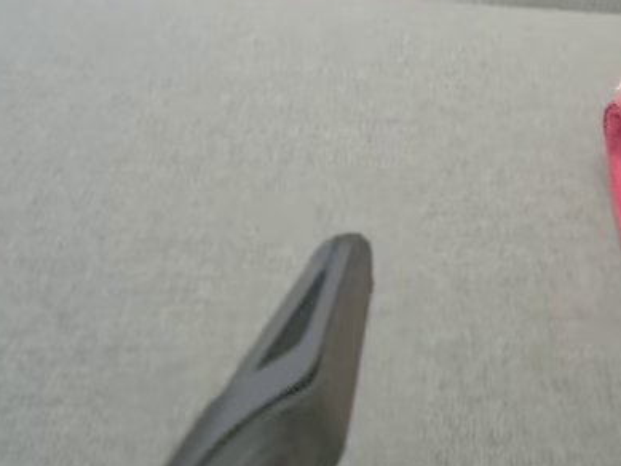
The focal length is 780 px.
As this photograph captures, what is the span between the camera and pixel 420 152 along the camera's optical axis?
1.071 ft

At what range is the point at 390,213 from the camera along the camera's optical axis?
29.4 cm

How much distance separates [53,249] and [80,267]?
0.014m

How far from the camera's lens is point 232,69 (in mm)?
397

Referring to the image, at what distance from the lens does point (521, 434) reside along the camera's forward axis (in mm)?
219

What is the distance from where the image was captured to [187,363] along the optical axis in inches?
9.83

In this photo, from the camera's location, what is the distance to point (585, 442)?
0.216 metres

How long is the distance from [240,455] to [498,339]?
0.574ft

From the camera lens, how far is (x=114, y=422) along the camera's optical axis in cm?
23.7

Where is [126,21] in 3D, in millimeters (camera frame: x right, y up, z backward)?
(-98, 117, -459)

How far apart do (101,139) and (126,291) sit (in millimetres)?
97

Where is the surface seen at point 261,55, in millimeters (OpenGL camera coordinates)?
(-24, 91, -411)

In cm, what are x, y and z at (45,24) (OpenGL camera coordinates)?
(-13.8, 11.3, -45.8)

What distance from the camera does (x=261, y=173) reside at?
0.319 metres

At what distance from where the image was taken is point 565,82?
0.376 metres
